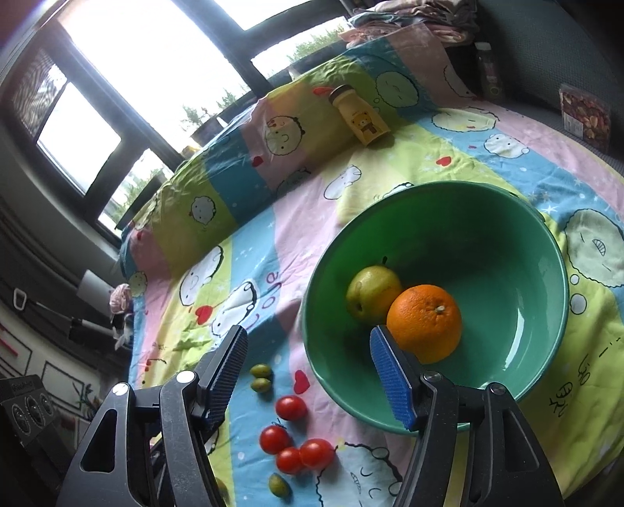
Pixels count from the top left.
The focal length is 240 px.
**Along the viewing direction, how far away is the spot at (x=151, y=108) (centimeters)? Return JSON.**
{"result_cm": 82.6}

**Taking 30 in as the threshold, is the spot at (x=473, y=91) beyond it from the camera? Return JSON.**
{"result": false}

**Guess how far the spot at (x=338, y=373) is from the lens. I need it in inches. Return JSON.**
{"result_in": 6.5}

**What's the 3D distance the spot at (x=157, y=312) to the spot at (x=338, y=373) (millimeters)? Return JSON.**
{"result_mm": 561}

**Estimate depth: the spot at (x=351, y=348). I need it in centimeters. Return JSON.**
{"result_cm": 20.7}

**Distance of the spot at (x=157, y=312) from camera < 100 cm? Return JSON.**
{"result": true}

